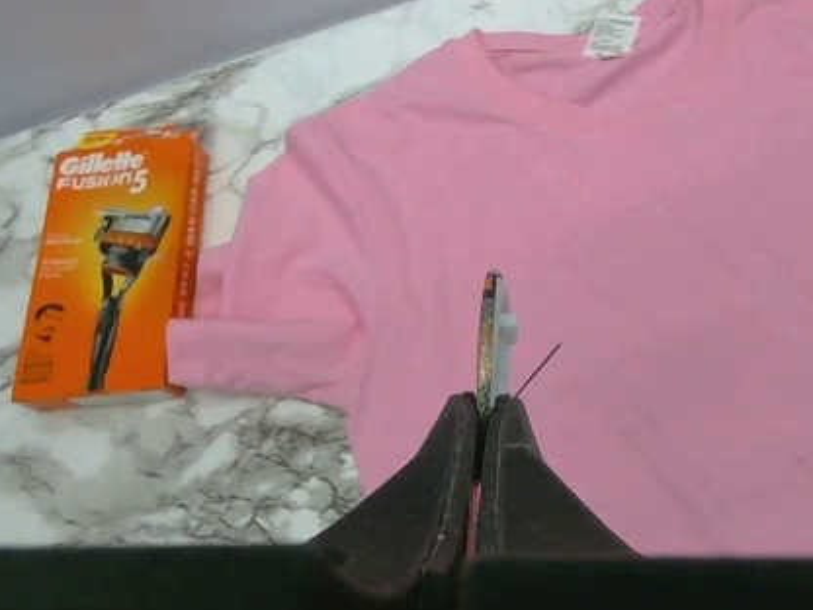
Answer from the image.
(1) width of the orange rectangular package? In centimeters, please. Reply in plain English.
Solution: Looks like 10.7 cm.
